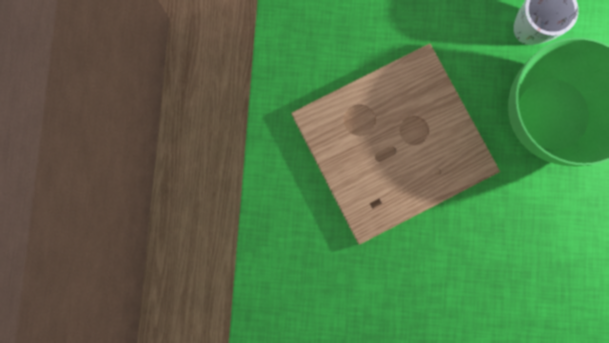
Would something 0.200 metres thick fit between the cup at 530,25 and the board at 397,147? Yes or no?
no
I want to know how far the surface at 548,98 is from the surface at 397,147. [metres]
0.211 metres
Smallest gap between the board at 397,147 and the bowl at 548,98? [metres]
0.038 metres
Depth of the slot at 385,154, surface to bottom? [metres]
0.008 metres
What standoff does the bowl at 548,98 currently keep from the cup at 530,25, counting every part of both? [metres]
0.010 metres
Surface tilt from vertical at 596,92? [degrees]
34°
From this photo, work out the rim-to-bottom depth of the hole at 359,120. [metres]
0.007 metres
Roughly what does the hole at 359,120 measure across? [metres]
0.041 metres
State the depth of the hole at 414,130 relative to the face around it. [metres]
0.011 metres
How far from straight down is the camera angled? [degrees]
6°
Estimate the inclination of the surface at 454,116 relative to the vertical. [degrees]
90°
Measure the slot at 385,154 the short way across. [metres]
0.013 metres
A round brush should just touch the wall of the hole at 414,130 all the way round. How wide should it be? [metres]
0.038 metres
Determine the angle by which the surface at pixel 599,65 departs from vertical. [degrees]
16°
